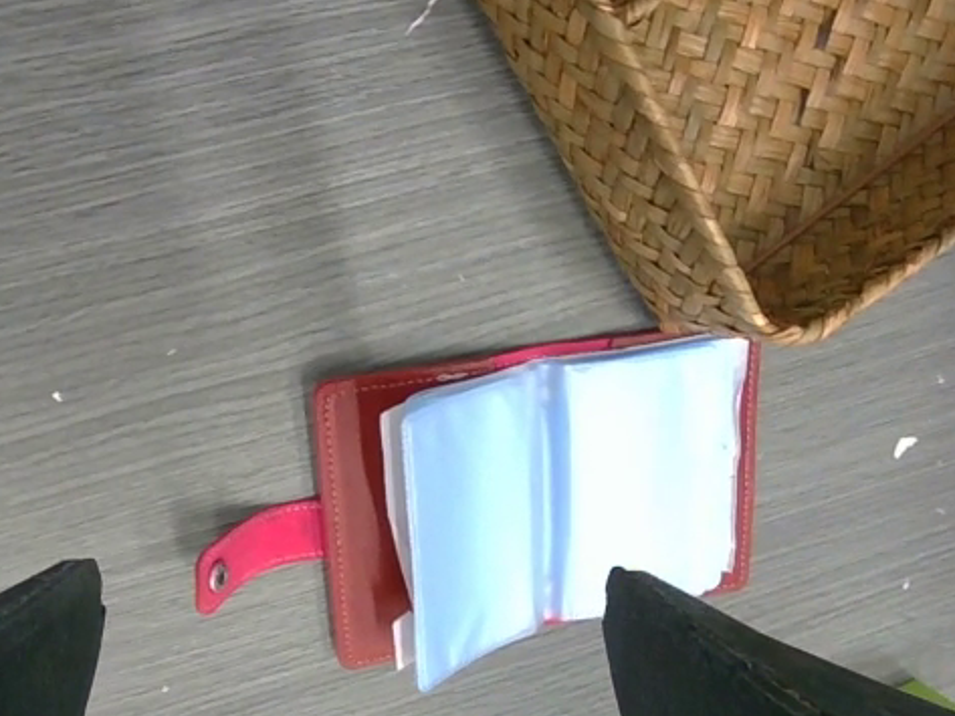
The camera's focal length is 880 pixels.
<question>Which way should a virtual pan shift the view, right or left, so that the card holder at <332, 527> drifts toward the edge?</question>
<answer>right</answer>
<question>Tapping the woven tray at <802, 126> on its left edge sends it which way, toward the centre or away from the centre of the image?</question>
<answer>away from the centre</answer>
